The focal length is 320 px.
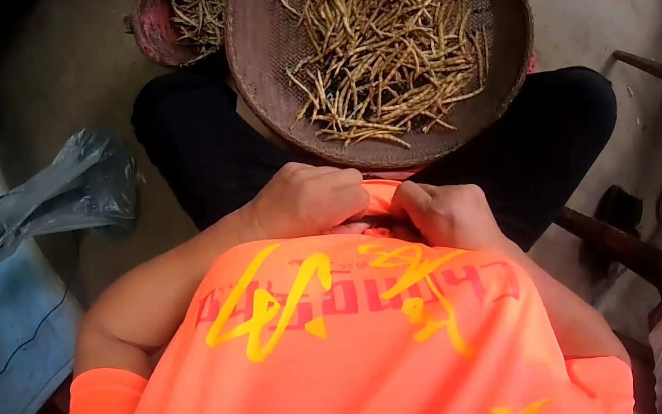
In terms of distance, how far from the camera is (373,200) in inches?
13.47

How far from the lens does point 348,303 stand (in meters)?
0.19

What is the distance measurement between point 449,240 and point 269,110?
0.34 meters

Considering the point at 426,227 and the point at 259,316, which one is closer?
the point at 259,316

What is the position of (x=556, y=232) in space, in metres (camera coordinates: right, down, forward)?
(0.734, 0.080, 0.831)

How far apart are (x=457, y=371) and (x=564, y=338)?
0.18 metres

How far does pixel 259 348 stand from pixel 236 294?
1.67 inches

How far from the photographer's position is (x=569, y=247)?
0.81 meters

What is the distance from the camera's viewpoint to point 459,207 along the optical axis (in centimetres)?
26.7

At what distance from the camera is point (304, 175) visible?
10.97 inches

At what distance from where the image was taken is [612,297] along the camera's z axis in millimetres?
736

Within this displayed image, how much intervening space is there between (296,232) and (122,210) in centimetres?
88.3

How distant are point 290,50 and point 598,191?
97.2 cm

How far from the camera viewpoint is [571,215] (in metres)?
0.48

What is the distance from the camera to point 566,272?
85.5cm

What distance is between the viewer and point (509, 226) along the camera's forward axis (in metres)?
0.36

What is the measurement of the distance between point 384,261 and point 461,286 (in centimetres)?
6.1

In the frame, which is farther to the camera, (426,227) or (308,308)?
(426,227)

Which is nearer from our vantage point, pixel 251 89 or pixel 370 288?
pixel 370 288

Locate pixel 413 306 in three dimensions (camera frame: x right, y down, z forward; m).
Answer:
(0.052, 0.063, 0.187)

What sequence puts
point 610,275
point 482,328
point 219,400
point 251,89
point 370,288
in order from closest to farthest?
1. point 219,400
2. point 482,328
3. point 370,288
4. point 251,89
5. point 610,275

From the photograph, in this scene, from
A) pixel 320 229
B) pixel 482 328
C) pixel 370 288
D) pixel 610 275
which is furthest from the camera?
pixel 610 275

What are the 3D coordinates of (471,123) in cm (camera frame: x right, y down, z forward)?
(22.1, -13.5, 45.3)
